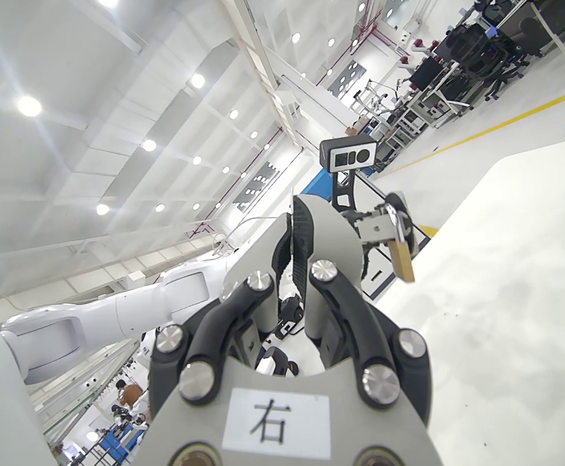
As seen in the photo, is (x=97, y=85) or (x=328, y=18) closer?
(x=97, y=85)

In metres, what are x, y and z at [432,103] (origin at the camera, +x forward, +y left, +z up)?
(4.672, -3.024, 2.568)

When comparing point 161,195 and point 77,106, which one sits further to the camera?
point 161,195

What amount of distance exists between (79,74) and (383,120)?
557.4 cm

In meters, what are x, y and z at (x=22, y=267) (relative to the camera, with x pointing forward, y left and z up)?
(3.387, 3.776, -0.523)

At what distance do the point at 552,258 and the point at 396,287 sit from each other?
30.5cm

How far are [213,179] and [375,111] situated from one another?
13.527 ft

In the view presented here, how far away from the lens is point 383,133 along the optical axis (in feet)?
18.598

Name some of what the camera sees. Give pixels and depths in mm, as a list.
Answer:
- lock (403, 256): 263 mm

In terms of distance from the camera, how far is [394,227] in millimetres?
266

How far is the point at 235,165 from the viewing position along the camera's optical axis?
5934 millimetres

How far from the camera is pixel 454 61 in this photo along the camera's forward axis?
3808mm

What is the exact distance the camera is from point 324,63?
18.548 feet

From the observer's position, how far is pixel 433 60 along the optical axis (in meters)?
4.094

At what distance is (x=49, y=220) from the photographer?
3201mm

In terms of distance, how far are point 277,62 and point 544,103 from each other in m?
3.887

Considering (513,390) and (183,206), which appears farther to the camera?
(183,206)

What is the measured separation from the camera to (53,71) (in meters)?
1.976
